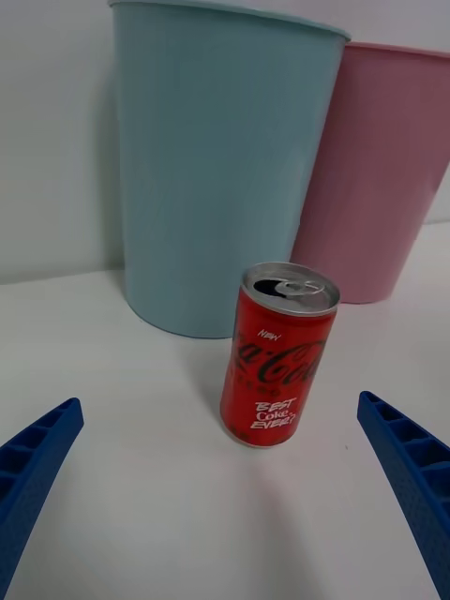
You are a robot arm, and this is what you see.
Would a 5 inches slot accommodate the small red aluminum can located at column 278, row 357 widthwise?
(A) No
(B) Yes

(B) Yes

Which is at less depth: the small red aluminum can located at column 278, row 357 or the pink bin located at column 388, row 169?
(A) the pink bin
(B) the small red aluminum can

(B) the small red aluminum can

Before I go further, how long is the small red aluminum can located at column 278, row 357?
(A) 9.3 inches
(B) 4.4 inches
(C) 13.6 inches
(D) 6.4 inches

(B) 4.4 inches

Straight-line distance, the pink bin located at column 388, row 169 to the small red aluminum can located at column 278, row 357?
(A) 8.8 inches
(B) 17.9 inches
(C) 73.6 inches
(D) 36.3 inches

(A) 8.8 inches

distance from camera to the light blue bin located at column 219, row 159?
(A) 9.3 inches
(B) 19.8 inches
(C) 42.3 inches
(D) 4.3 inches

(A) 9.3 inches

